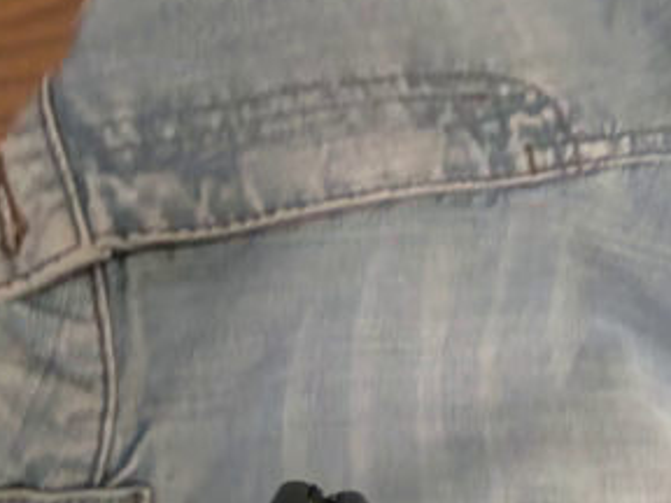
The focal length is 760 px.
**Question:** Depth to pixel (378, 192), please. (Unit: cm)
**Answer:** Approx. 25.3 cm.

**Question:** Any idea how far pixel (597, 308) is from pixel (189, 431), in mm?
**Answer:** Approx. 142 mm.

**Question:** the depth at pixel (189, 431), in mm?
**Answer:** Approx. 232 mm.

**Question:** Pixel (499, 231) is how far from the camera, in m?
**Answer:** Approx. 0.258 m.

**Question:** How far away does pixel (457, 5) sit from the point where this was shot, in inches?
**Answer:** Approx. 10.5 in.

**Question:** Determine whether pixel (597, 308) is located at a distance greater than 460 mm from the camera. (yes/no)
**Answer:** No.

